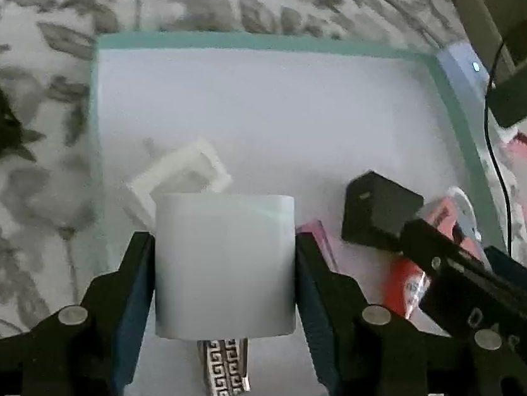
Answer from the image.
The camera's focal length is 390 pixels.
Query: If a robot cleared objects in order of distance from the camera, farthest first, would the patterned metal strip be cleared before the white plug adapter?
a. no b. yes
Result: b
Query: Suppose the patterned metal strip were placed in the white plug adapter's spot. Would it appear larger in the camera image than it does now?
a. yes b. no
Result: a
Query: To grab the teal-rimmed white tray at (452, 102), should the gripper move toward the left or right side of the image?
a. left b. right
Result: b
